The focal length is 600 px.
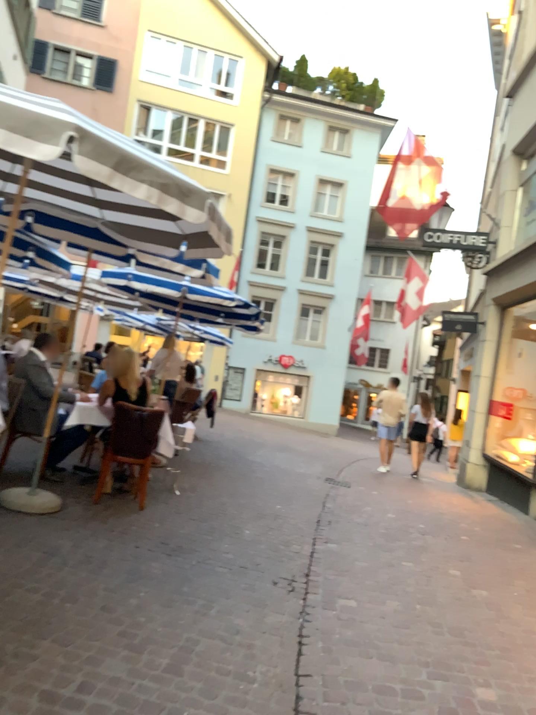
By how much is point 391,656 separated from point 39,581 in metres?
1.91

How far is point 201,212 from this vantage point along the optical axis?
236cm

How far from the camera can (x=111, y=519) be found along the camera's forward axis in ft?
14.9

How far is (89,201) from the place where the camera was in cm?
360

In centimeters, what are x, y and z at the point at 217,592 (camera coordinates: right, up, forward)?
(-29, -144, 356)

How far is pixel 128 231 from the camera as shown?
369 centimetres

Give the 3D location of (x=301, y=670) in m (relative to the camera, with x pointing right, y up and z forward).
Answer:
(0.16, -1.51, 2.82)

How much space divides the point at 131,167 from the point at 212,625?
90.9 inches

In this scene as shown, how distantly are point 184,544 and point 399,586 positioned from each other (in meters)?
1.53

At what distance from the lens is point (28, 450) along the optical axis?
4.67m

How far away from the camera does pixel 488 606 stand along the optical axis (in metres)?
3.96

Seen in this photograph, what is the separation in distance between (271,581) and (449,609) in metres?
1.15

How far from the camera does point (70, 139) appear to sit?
1937 millimetres

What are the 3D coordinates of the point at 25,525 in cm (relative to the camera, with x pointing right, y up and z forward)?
(-166, -120, 410)

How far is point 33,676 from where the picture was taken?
7.73 ft

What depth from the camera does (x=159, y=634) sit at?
2.90m
